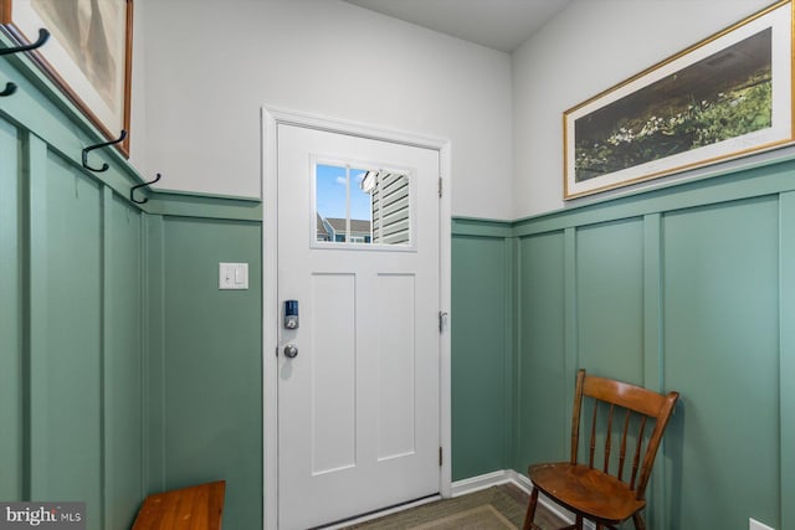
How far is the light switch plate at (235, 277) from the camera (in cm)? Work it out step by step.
Endpoints: (218, 276), (248, 276)
Real span ≈ 13.5 cm
Span in pixels = 248 - 218 = 30 px
Focal length ≈ 360 px
Distance = focal length × real span / span in pixels = 360 × 13.5 / 30 = 162.0 cm
